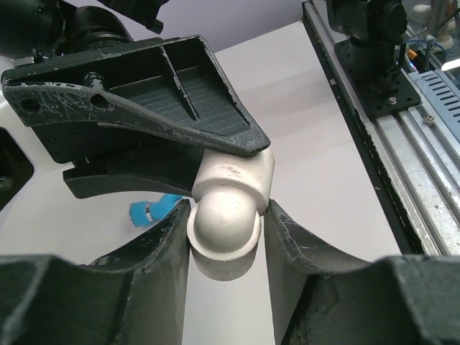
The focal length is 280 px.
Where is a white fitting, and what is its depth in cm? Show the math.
Pixel: (231, 192)
Opposite edges: (216, 280), (236, 157)
Size in pixels = sqrt((236 - 216)**2 + (280 - 157)**2) = 125 px
True size ~ 5.6 cm
Depth = focal length * true size / size in pixels = 280 * 5.6 / 125 = 12.5 cm
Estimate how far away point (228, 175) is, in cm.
12.0
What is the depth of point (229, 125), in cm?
13.0
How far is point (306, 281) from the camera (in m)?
0.06
